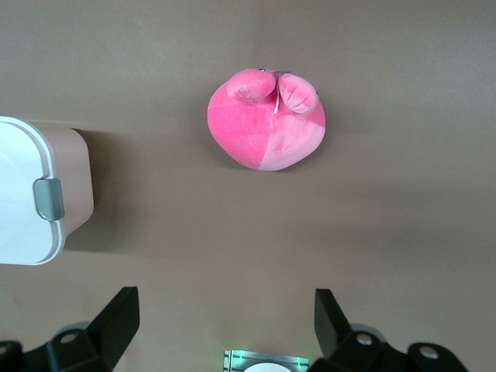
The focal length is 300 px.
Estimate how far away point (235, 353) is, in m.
0.688
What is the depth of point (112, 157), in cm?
58.5
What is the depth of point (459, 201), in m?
0.558
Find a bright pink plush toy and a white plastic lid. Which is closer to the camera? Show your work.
Bright pink plush toy: pixel (266, 112), depth ≈ 39.8 cm
White plastic lid: pixel (32, 203), depth ≈ 44.9 cm
Compare the depths: 39.8 < 44.9
Closer: bright pink plush toy
